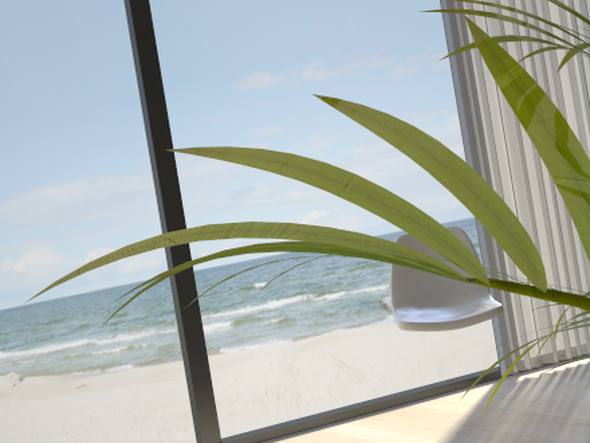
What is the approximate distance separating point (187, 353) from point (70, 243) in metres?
10.4

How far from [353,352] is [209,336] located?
187 cm

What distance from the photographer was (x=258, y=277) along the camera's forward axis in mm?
15046

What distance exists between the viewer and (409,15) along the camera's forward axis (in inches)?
605

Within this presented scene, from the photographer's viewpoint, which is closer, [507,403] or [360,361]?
[507,403]

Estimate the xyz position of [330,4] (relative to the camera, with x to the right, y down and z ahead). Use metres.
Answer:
(0.46, -2.79, 15.25)

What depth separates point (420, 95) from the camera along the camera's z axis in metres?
15.4

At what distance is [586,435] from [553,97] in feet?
5.79

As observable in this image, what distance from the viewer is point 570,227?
4.93m

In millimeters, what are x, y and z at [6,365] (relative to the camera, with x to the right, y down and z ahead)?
(-3438, 1713, 14144)

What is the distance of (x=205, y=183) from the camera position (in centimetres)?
1492

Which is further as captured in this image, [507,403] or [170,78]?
[170,78]

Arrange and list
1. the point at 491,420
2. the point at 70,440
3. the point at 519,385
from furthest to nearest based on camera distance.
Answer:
the point at 70,440, the point at 519,385, the point at 491,420

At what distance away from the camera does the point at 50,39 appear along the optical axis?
47.4 ft

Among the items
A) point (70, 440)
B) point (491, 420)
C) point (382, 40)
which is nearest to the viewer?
point (491, 420)

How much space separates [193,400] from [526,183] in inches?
64.3

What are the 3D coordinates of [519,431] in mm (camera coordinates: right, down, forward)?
(733, 685, 3885)

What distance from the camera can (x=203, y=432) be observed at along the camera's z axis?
4295 mm

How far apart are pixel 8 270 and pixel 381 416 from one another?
409 inches

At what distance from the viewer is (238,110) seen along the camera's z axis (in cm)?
1503

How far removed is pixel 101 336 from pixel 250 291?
1.93 m

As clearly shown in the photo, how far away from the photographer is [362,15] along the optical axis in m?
15.3

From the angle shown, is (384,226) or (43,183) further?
(384,226)
